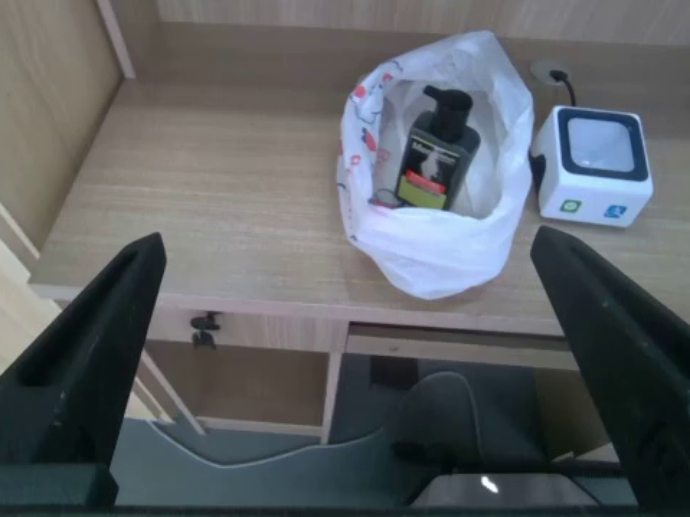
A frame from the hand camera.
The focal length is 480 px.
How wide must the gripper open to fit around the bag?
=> 7.8 inches
